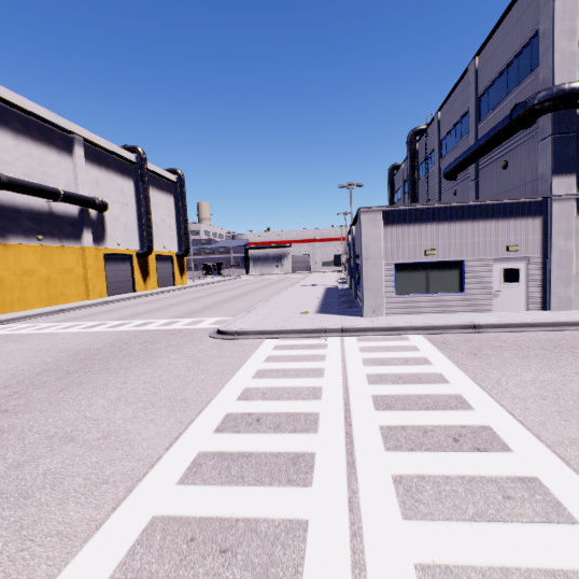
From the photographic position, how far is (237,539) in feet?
12.3

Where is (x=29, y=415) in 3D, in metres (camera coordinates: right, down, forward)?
(-5.44, 2.66, 7.46)

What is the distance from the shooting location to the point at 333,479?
182 inches

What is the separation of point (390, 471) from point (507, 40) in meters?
22.5

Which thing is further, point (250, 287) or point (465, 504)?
point (250, 287)

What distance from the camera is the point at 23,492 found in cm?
485

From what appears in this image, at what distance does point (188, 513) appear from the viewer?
4.19 m

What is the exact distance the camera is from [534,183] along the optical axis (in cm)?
1562

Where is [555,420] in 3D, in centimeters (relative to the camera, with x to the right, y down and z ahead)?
(463, 227, 578)

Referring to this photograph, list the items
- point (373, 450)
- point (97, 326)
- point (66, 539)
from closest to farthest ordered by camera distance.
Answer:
point (66, 539) < point (373, 450) < point (97, 326)

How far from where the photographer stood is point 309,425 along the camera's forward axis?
6196 millimetres

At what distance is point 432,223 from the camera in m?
15.1

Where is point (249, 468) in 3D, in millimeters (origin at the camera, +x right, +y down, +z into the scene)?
(-574, 2601, 5016)

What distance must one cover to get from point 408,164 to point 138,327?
30842 mm

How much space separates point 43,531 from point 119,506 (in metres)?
0.78

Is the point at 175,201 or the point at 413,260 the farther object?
the point at 175,201

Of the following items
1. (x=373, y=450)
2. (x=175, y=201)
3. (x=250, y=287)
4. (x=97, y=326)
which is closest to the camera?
(x=373, y=450)

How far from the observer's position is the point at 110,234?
121ft

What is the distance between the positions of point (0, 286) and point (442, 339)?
94.1ft

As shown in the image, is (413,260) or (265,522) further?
(413,260)

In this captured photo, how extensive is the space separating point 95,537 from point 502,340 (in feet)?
38.8

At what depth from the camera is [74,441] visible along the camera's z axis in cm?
619

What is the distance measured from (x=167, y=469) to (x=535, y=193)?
1832 cm
